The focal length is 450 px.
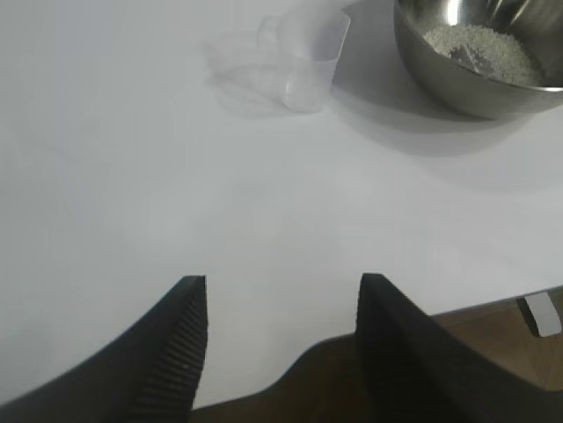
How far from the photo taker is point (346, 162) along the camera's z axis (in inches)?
14.70

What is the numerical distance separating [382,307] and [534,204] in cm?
31.7

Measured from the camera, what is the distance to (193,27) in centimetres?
43.9

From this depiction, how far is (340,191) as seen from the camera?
1.180 feet

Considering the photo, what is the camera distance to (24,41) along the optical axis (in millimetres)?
421

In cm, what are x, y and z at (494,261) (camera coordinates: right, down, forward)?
(15.4, 4.5, 33.8)

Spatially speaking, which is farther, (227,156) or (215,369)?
(227,156)

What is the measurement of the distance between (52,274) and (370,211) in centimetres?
23.5

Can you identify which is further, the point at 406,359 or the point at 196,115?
the point at 196,115

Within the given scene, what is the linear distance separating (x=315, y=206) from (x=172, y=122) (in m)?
0.141

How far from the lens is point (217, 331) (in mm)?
302

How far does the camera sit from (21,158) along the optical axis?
364mm

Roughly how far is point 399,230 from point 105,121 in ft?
0.844

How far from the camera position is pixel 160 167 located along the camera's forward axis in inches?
14.31

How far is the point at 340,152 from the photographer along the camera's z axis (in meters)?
0.378

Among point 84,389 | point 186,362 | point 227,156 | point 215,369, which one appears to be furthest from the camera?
point 227,156

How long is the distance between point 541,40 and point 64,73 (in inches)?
17.32

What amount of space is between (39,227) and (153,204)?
0.270ft

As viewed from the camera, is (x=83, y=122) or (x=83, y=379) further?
(x=83, y=122)

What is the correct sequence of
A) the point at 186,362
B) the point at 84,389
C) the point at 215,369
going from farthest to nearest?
the point at 215,369 → the point at 186,362 → the point at 84,389

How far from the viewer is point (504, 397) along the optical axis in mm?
67

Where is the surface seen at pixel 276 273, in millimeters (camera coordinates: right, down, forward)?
(-7, 53, 324)

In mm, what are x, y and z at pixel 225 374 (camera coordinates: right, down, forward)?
(-39, 111, 290)
